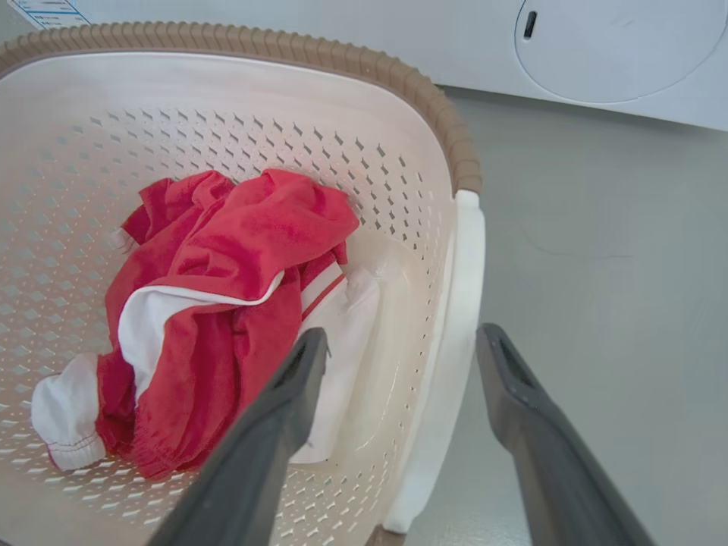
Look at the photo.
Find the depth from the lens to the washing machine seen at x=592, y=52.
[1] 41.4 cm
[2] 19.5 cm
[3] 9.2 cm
2
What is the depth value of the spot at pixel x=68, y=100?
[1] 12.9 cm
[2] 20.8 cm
2
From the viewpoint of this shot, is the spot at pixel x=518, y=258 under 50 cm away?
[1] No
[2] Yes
2
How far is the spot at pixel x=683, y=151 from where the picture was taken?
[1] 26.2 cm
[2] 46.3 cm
1
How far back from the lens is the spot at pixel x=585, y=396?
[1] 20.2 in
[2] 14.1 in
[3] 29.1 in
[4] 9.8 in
4
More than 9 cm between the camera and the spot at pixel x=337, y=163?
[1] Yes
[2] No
1
